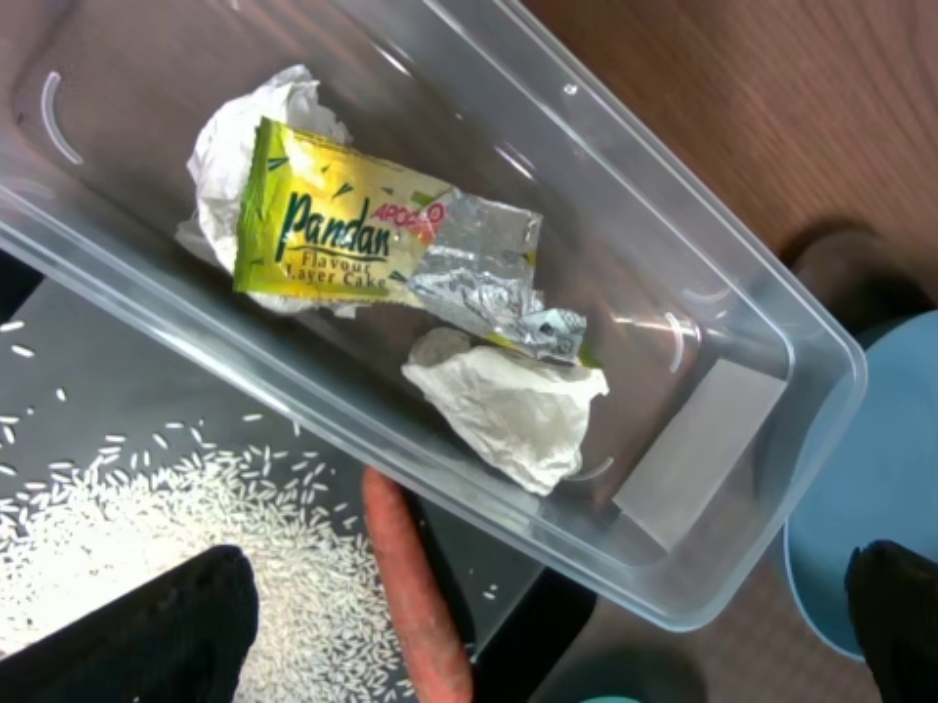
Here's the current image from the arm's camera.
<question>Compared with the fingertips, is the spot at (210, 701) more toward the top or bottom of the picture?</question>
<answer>Bottom.</answer>
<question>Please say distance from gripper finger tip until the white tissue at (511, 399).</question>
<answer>About 6.6 inches.</answer>
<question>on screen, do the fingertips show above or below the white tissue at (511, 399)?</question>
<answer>Below.</answer>
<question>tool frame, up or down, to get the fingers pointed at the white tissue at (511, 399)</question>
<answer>Down.</answer>
